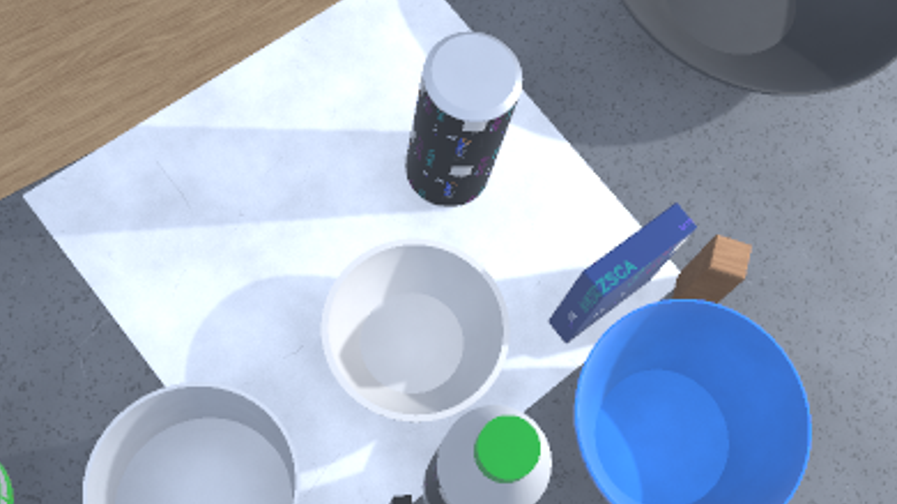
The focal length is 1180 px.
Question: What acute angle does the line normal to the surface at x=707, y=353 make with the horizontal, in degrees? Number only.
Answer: 24

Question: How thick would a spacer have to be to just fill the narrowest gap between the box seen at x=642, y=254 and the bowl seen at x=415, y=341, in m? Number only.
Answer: 0.032

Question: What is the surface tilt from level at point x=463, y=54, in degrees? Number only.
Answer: 0

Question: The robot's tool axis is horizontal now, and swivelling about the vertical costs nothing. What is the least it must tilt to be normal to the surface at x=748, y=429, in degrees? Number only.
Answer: 26

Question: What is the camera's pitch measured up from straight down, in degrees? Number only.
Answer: 20

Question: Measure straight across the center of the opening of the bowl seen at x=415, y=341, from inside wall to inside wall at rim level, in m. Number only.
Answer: 0.098

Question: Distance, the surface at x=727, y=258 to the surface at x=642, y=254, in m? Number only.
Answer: 0.061

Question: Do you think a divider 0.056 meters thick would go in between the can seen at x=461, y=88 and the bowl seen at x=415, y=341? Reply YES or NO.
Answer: NO

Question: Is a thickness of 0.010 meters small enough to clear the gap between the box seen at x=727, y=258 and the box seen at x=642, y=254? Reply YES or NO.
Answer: YES

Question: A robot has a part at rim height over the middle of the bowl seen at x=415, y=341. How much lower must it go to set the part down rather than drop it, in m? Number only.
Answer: 0.033

